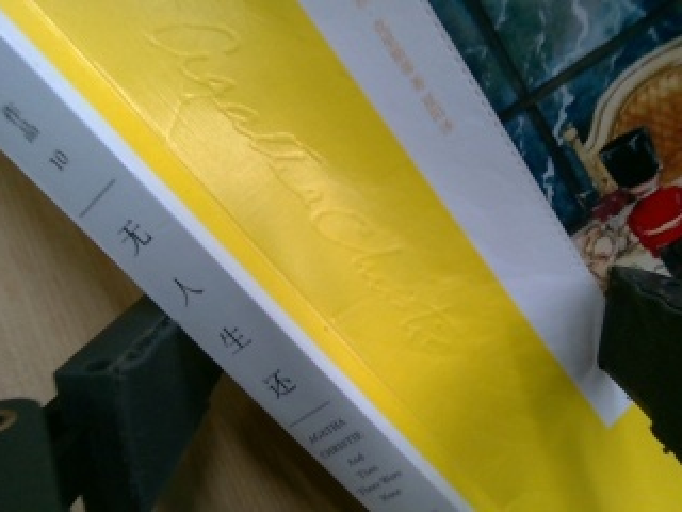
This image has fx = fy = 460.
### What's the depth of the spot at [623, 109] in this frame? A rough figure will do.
Approximately 10 centimeters

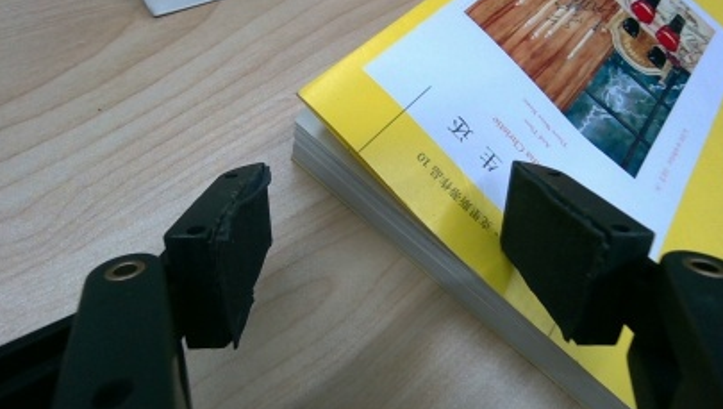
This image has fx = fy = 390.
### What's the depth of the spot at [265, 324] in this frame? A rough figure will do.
Approximately 11 centimeters

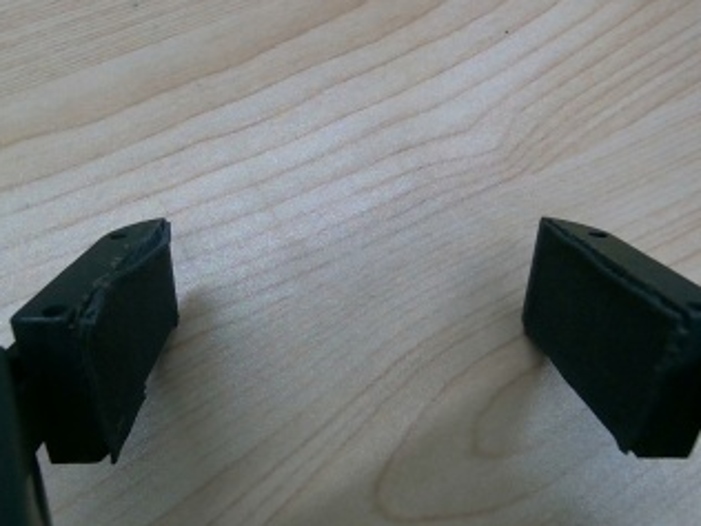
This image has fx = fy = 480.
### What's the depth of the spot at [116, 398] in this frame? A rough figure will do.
Approximately 7 centimeters

